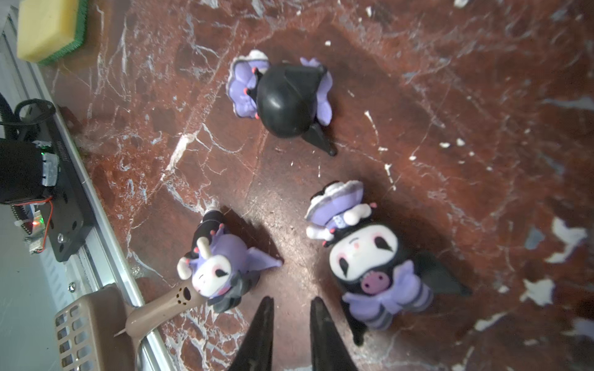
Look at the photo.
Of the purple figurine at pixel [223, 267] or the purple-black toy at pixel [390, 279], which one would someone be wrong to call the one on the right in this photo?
the purple figurine

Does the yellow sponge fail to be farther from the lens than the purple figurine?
no

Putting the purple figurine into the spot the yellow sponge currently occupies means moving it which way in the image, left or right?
left

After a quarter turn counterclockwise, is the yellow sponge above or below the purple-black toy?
below

